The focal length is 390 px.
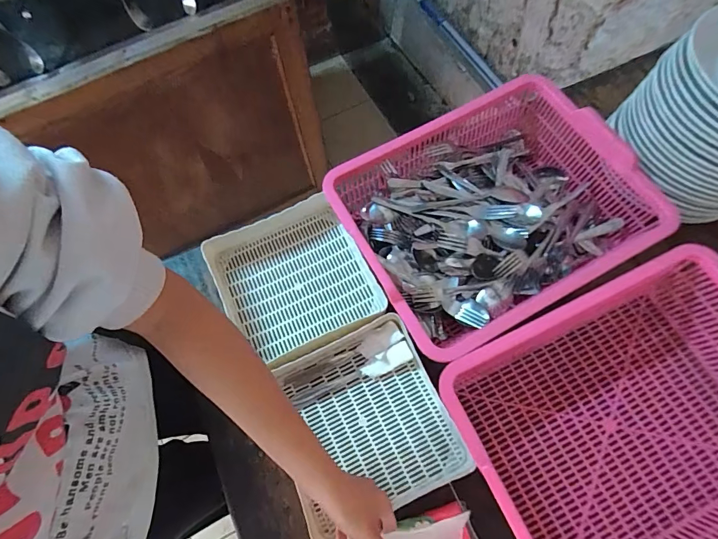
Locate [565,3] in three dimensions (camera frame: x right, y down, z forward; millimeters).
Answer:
(594, -766, 1122)

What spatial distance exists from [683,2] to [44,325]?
1.259 meters

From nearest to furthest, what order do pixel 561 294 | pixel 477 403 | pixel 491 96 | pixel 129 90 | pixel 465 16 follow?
pixel 561 294 < pixel 477 403 < pixel 491 96 < pixel 129 90 < pixel 465 16

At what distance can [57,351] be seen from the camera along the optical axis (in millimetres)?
252

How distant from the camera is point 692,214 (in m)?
0.589

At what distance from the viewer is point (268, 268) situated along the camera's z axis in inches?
24.38

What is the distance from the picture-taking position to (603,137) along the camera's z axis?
0.561 meters

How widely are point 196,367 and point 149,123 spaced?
0.705 metres

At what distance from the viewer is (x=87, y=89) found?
744 millimetres

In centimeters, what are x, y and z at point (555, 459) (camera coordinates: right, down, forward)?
(25.5, 24.7, 50.6)

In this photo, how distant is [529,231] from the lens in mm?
559

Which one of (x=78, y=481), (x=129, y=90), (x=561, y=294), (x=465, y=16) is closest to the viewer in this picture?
(x=78, y=481)

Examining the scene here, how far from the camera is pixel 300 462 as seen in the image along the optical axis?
1.186 feet

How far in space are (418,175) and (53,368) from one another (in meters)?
0.521

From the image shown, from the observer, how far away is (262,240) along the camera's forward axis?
2.070 ft

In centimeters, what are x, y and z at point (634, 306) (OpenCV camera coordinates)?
(40.6, 5.4, 57.3)

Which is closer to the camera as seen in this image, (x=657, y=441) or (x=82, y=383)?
(x=82, y=383)

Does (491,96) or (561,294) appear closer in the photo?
(561,294)

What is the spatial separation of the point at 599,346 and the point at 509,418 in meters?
0.168

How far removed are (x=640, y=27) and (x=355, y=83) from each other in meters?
1.099

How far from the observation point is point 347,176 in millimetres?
573

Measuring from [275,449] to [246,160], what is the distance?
34.14 inches

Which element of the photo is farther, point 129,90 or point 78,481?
point 129,90
